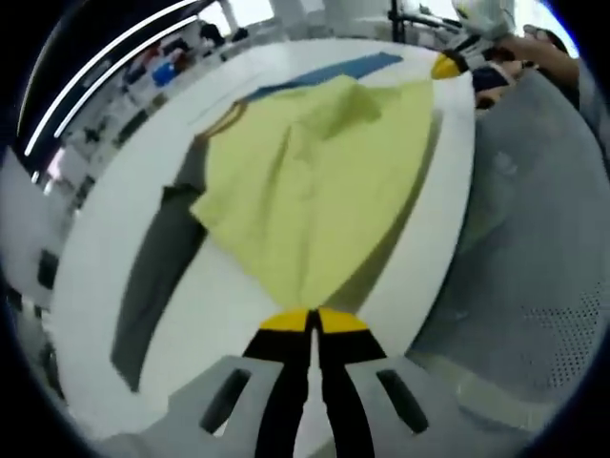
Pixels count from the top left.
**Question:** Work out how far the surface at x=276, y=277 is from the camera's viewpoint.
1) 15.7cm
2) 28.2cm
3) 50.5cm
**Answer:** 1)

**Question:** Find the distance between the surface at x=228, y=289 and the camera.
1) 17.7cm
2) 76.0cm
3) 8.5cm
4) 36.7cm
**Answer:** 1)

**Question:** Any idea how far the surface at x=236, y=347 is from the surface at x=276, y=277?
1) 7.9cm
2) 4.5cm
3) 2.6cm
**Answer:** 1)

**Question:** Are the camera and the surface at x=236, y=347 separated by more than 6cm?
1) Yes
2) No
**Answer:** 1)

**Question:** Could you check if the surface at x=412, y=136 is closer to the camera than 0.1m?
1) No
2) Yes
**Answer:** 1)

